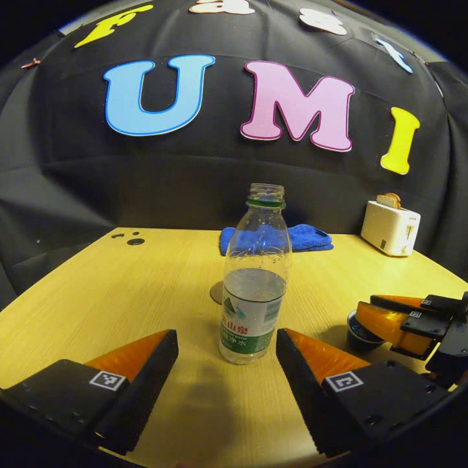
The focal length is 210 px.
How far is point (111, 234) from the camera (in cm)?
61.2
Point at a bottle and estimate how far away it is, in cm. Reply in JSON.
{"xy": [259, 251], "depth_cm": 16.2}
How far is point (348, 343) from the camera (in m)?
0.226
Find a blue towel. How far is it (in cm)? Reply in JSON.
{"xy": [311, 239], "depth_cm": 56.5}
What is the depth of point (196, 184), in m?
0.573
